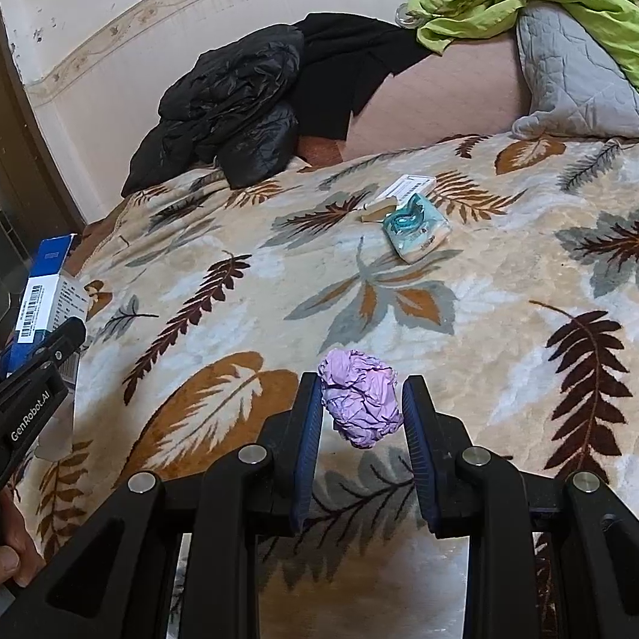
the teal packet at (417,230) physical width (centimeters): 5.8
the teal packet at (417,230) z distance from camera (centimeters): 35.3
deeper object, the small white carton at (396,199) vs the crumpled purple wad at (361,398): small white carton
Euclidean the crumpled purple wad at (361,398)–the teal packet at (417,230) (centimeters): 26.0
